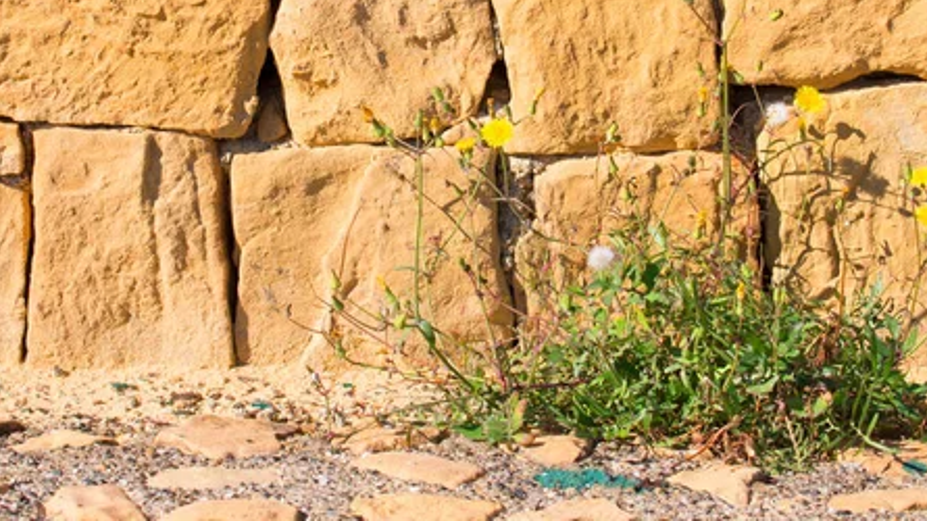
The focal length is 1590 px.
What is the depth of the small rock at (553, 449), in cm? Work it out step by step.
Opposite edges: (520, 449), (586, 452)
Real size: about 12.5 cm
Apparent size = sqrt((586 - 520)^2 + (452 - 449)^2) = 66 px
Depth = focal length * real size / apparent size = 1590 * 12.5 / 66 = 301.1 cm
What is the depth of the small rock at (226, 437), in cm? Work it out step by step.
Opposite edges: (154, 439), (281, 439)
Real size: about 25.4 cm
Apparent size = 281 - 154 = 127 px
Depth = focal length * real size / apparent size = 1590 * 25.4 / 127 = 318.0 cm
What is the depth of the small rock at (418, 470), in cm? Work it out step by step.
Opposite edges: (355, 459), (479, 477)
Real size: about 23.1 cm
Apparent size = sqrt((479 - 355)^2 + (477 - 459)^2) = 125 px
Depth = focal length * real size / apparent size = 1590 * 23.1 / 125 = 293.8 cm
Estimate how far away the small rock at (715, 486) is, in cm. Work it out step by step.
Opposite edges: (669, 476), (748, 504)
Real size: about 15.1 cm
Apparent size = sqrt((748 - 669)^2 + (504 - 476)^2) = 84 px
Depth = focal length * real size / apparent size = 1590 * 15.1 / 84 = 285.8 cm
